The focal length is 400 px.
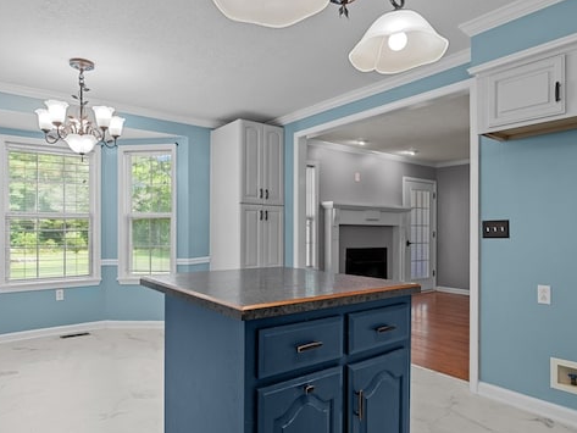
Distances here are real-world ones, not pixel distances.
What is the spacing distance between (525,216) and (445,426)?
143 centimetres

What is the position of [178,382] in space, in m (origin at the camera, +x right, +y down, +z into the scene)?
(-0.46, 0.69, 1.59)

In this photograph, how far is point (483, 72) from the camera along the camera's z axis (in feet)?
8.82

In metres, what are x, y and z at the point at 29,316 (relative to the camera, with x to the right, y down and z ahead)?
(-2.87, 1.11, 4.15)

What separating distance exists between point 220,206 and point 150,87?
5.21 ft

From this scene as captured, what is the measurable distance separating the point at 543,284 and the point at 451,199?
5.56m

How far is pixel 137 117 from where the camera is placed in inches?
175

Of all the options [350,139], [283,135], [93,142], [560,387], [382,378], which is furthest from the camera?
[350,139]

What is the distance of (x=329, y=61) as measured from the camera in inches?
132

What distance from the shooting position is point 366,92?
4017mm

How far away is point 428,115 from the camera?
16.1ft

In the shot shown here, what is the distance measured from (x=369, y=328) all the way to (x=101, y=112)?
2626mm

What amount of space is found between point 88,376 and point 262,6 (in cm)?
314

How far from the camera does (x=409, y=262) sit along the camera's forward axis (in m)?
7.61

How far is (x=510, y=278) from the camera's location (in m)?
2.81

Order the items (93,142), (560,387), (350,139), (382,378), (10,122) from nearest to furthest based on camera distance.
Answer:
1. (382,378)
2. (560,387)
3. (93,142)
4. (10,122)
5. (350,139)

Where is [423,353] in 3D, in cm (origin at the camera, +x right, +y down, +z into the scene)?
(131, 134, 398)

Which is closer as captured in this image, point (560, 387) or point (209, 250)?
point (560, 387)

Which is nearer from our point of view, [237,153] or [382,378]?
[382,378]

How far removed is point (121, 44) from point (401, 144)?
183 inches

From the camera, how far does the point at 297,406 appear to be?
1.31 m

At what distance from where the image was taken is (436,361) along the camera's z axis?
3.72m

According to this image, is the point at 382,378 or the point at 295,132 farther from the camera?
the point at 295,132
